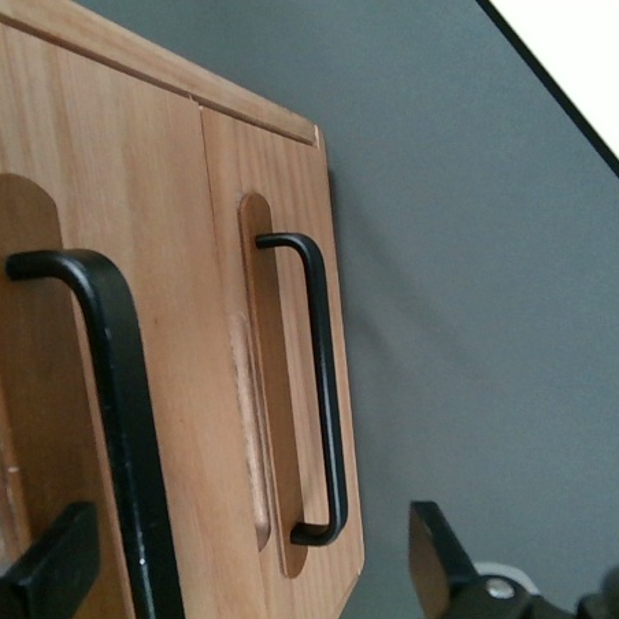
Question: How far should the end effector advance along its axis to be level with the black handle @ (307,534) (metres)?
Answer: Looks like 0.13 metres.

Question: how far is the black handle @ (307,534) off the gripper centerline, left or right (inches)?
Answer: Around 1 inch to the right.

